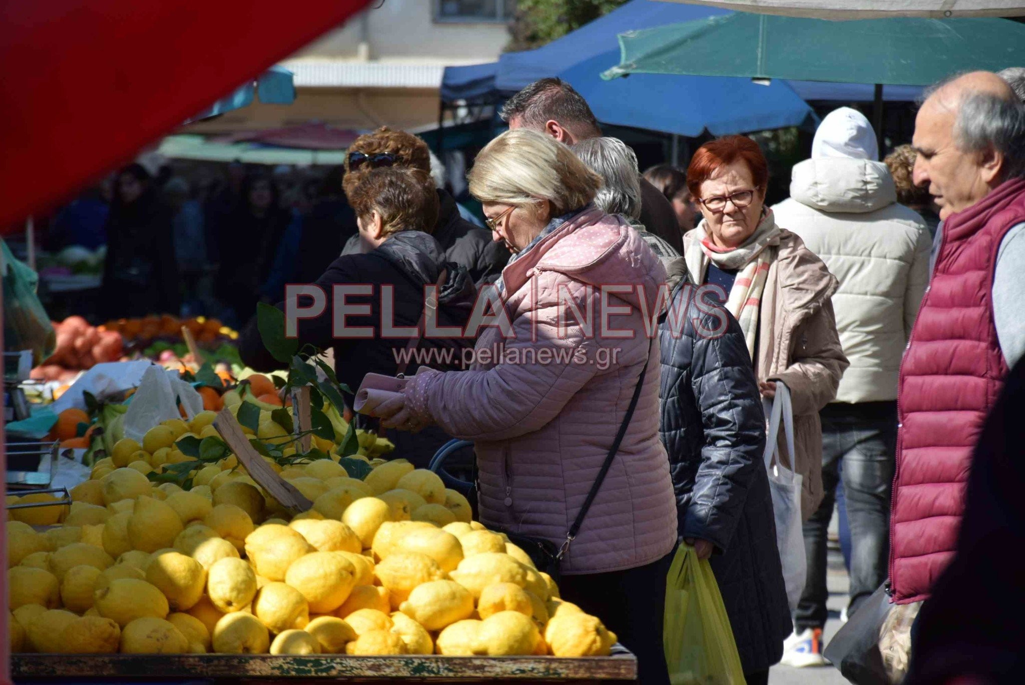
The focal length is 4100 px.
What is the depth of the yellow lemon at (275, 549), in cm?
558.7
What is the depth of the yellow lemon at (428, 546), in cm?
562.9
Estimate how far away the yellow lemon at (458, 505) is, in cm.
588.2
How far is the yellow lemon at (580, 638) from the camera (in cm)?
549.6
